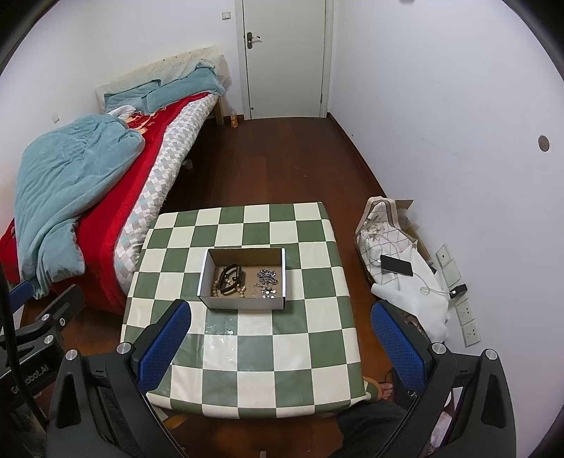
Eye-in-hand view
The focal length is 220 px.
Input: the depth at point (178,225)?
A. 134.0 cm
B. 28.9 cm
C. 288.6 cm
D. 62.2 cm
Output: D. 62.2 cm
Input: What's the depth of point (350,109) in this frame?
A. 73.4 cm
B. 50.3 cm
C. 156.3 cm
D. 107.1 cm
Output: C. 156.3 cm
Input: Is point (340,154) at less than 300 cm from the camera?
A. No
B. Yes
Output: B. Yes
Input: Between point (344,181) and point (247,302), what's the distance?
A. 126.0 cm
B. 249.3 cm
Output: A. 126.0 cm
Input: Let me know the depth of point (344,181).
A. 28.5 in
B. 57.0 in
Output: B. 57.0 in
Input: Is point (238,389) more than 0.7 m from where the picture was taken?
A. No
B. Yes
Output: A. No
